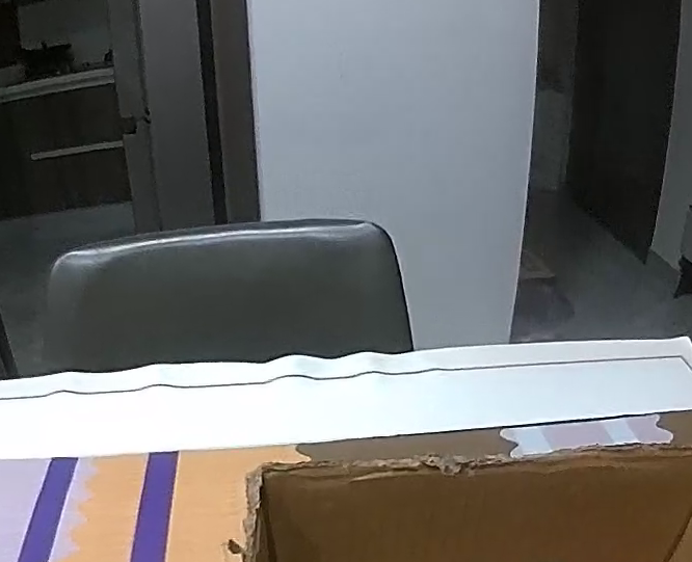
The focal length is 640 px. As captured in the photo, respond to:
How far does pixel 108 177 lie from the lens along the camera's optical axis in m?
3.158

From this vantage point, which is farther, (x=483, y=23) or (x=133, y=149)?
(x=133, y=149)

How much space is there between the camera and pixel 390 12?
1.212 meters

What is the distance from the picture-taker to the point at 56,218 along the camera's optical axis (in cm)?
317.7

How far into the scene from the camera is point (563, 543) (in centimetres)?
28.9

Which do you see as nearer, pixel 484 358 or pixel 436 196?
pixel 484 358

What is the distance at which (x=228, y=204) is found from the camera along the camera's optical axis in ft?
4.411

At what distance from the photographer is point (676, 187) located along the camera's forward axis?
2.462 meters

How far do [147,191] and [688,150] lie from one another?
6.840 feet

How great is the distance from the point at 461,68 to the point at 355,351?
84.9cm

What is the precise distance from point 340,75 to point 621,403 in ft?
3.000

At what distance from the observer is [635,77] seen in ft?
8.946

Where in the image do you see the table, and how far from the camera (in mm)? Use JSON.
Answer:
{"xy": [203, 394], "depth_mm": 573}

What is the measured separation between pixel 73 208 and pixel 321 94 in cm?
238.6

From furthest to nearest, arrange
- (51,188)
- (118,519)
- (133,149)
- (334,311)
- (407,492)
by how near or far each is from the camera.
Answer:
(51,188), (133,149), (334,311), (118,519), (407,492)

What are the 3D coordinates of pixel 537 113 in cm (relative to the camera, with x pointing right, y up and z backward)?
(107.0, 96.5, -340.5)

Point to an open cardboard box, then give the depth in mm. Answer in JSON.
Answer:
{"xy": [473, 529], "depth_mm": 279}

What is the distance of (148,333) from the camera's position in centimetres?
62.5

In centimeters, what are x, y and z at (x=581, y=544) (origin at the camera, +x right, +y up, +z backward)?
(12.3, -12.9, -29.0)
